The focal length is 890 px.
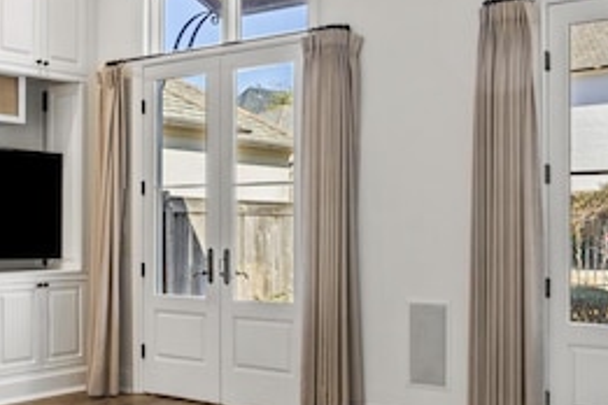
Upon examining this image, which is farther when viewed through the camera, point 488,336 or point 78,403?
point 78,403

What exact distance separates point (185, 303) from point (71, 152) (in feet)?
5.24

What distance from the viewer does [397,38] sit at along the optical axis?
5.53 m

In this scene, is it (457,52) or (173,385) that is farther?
(173,385)

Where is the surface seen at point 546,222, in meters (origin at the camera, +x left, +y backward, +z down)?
(-1.35, -4.85, 0.11)

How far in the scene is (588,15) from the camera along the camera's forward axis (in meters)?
4.79

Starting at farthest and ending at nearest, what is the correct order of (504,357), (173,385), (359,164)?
(173,385), (359,164), (504,357)

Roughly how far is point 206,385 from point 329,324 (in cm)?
138

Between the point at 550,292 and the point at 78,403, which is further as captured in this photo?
the point at 78,403

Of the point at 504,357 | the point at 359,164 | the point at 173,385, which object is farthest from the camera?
the point at 173,385

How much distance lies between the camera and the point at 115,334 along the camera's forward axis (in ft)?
22.5

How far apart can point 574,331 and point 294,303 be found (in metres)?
1.98

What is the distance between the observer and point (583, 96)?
15.8ft

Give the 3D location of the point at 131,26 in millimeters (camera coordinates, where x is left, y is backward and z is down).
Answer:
(1310, -7079, -1336)

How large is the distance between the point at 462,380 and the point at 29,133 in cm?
408

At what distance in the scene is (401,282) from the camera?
544 centimetres

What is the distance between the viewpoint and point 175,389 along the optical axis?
6649mm

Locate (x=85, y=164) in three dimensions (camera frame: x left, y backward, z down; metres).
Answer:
(1.72, -7.24, -0.29)

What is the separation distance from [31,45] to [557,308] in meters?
4.33

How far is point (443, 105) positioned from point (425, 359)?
5.02 ft

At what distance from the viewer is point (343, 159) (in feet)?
18.4

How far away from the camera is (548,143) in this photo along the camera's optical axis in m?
4.86

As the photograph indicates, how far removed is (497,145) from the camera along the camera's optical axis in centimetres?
492
